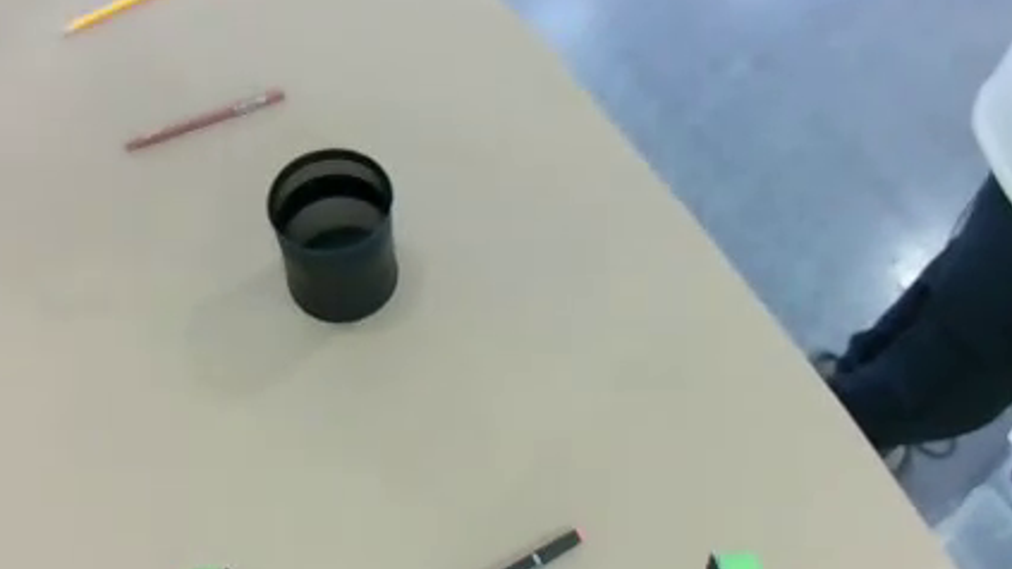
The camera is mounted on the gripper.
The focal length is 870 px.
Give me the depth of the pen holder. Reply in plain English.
Around 604 mm.
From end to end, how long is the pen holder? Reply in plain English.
Somewhere around 120 mm.
